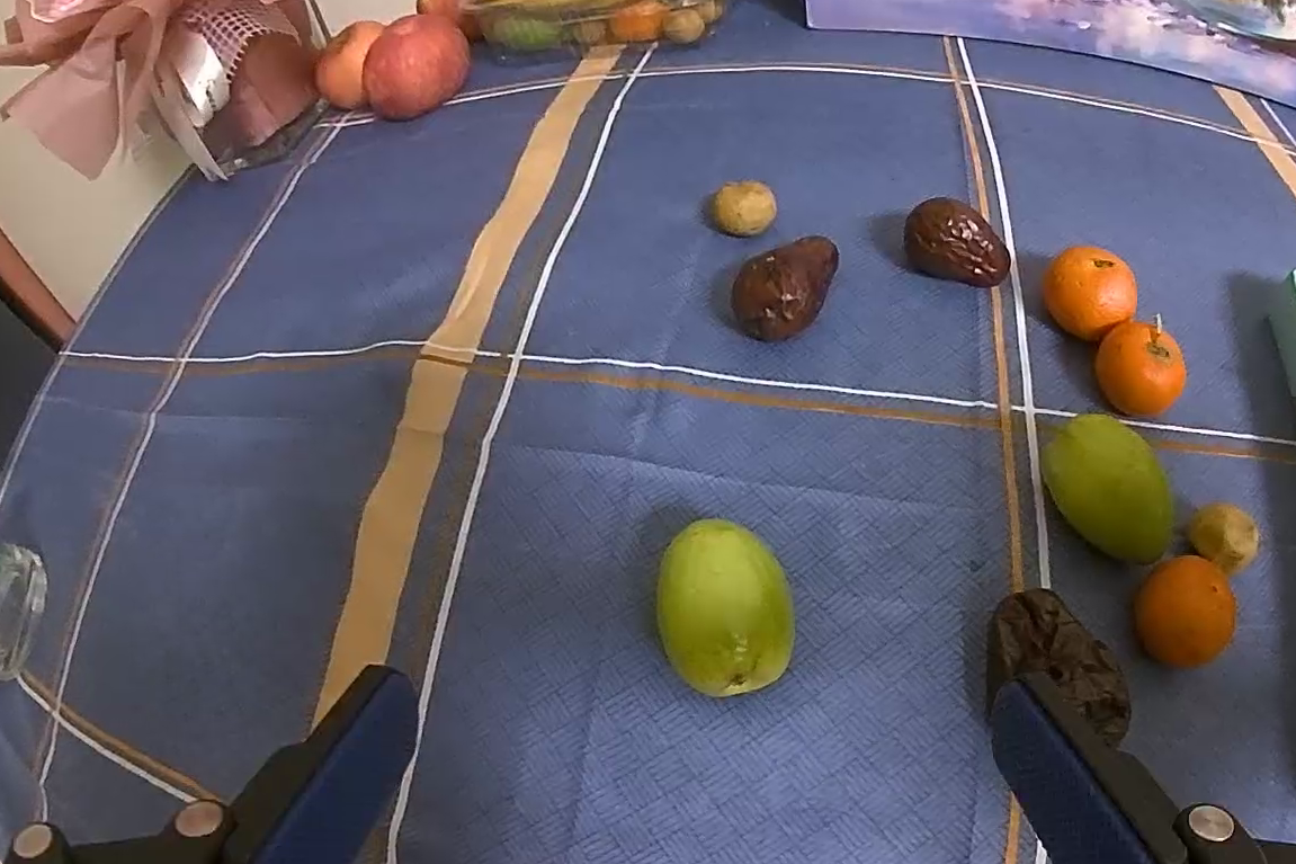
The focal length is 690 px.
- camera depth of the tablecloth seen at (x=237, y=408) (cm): 28.7
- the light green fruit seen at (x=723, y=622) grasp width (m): 0.037
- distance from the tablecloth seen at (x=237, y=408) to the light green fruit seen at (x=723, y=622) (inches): 10.6
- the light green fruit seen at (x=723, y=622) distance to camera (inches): 6.9
